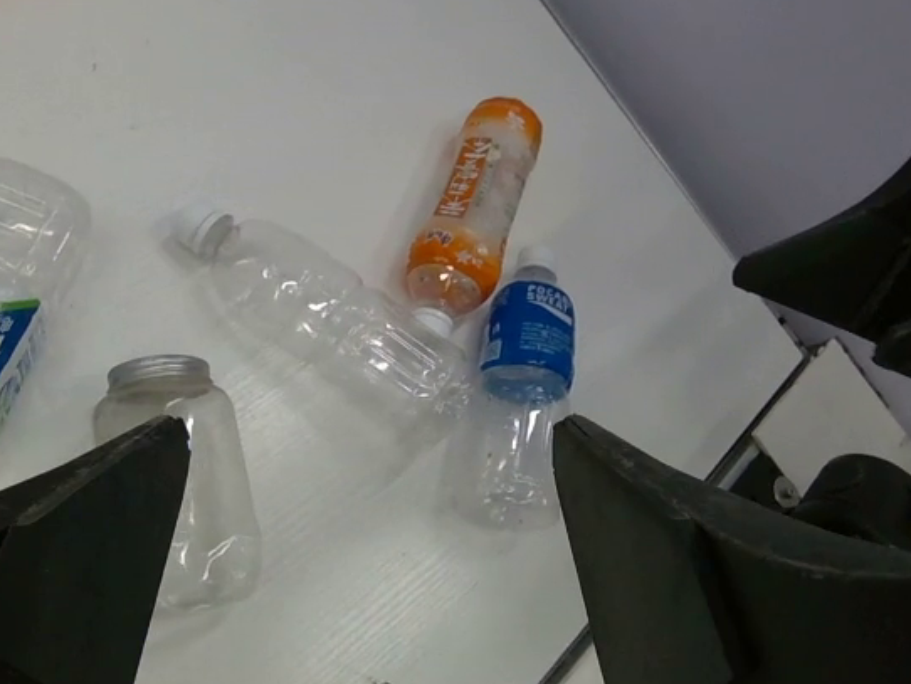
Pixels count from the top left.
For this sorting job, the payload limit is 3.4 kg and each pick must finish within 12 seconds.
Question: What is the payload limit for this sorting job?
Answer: The payload limit is 3.4 kg.

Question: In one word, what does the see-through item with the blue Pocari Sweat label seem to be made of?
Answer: Plastic

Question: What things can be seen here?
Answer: There are several clear bottles, some with orange or blue labels, a clear jar-like container with a silver-coloured lid, and dark gripper parts over a white surface.

Question: Not the length, the width: how wide is the orange bottle near [474, 202] (inches)? Leave out the unit.
Answer: 2.2

Question: Camera distance of the blue-label bottle near [521, 380] (inches)? Leave out the unit.
Answer: 17.5

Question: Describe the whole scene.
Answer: Several see-through containers lie scattered on a white surface, some with colourful labels and some plain. Dark gripper parts reach in from the lower left and the right. A plain greyish-purple area fills the upper right corner.

